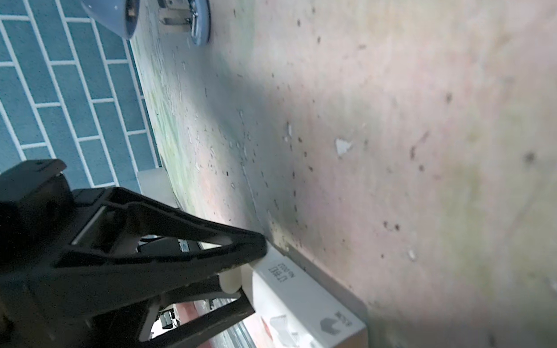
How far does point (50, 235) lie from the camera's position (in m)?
0.127

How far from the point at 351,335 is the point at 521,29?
0.077m

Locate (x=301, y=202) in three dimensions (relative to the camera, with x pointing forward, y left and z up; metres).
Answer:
(0.107, -0.009, -0.010)

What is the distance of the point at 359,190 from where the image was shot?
0.075 metres

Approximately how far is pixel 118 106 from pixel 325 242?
682mm

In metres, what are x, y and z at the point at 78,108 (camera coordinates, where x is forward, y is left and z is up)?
(0.656, 0.366, 0.108)

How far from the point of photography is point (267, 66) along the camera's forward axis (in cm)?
11.0

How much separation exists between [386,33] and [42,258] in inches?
4.87

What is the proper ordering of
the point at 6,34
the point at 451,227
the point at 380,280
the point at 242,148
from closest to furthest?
the point at 451,227 < the point at 380,280 < the point at 242,148 < the point at 6,34

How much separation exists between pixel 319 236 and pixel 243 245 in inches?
1.87

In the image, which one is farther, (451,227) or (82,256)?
(82,256)

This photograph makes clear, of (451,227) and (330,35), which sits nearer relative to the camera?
(451,227)

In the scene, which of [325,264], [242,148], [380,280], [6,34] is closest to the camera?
[380,280]

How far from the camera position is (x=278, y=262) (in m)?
0.128

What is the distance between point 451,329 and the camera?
5.4cm

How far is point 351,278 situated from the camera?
87 millimetres

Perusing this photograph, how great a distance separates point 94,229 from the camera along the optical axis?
0.431 feet

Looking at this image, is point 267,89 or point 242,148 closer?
point 267,89

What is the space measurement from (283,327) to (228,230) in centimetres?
5.3

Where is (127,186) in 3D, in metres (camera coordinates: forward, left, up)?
(0.720, 0.320, -0.032)

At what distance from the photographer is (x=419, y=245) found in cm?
5.9

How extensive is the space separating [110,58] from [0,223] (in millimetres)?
616

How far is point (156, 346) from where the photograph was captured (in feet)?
0.434
